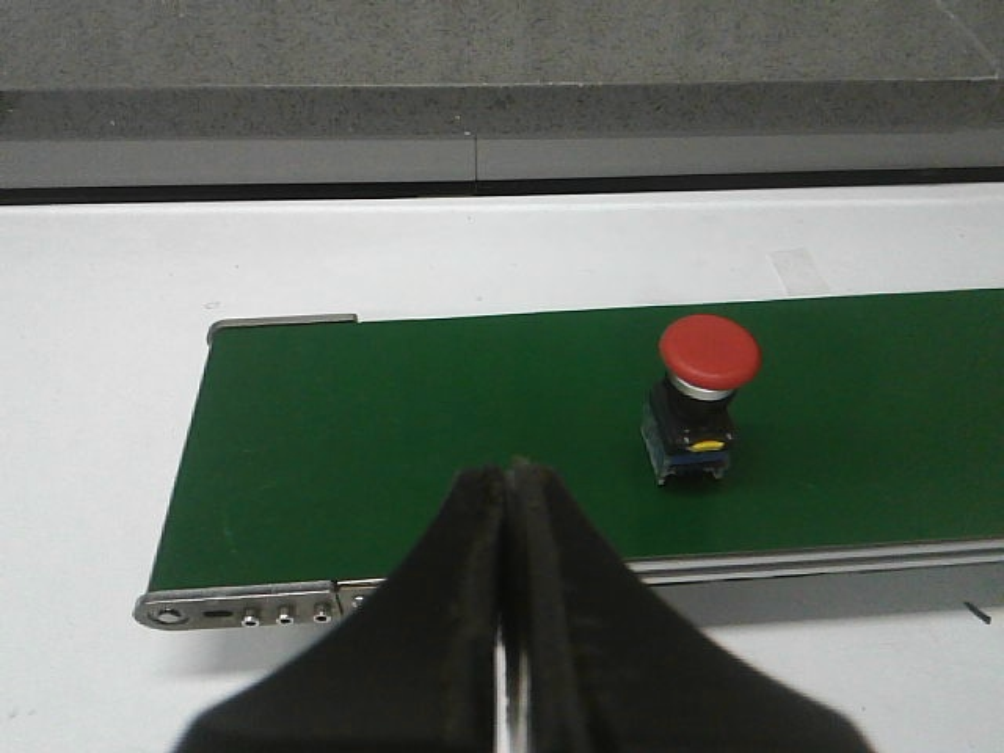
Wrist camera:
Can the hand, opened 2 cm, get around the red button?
no
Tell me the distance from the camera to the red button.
30.1 cm
